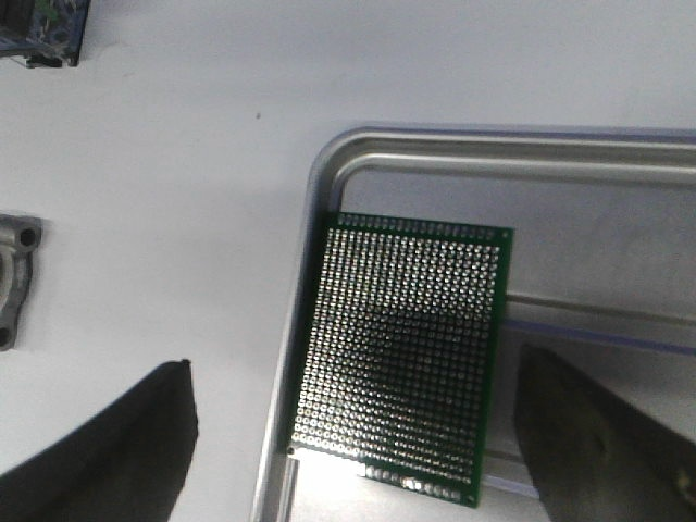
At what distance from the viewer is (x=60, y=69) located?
9.41 inches

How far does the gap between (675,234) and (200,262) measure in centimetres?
15.4

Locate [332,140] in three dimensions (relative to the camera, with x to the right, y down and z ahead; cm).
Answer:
(-0.4, -3.6, 17.9)

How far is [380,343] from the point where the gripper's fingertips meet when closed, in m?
0.052

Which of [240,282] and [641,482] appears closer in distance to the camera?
[641,482]

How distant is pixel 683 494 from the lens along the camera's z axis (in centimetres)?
6.4

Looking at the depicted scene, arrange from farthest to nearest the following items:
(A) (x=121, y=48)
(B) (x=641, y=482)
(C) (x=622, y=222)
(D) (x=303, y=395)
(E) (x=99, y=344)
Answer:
(A) (x=121, y=48)
(E) (x=99, y=344)
(D) (x=303, y=395)
(C) (x=622, y=222)
(B) (x=641, y=482)

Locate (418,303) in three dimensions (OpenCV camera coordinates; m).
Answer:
(0.023, 0.017, 0.165)

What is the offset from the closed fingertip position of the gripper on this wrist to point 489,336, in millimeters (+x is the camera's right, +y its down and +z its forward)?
(39, -6, 40)

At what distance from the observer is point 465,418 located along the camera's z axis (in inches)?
6.10

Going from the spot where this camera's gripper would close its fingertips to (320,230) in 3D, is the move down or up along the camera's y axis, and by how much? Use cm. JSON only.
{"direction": "up", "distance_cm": 3.8}

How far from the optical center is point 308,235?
0.585 feet

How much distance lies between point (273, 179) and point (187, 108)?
0.050 m

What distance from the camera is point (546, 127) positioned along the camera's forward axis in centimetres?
16.5

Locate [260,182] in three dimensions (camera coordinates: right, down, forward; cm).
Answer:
(-3.1, -2.4, 19.7)

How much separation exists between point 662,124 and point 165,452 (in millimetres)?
155

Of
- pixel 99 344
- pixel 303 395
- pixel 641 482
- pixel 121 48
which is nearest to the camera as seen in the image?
pixel 641 482

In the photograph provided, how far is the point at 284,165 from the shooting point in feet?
0.639

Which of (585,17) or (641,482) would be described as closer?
(641,482)

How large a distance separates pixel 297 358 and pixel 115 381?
77 millimetres

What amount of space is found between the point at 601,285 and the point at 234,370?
121mm

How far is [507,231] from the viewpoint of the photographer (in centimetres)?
16.0

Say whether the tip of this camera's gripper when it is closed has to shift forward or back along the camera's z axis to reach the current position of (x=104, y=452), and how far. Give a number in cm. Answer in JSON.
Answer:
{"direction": "back", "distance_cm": 3.7}

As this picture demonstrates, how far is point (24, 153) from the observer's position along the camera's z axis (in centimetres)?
23.8

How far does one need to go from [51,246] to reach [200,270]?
7.3cm

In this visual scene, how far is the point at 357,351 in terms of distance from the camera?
0.169m

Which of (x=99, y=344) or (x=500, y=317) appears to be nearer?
(x=500, y=317)
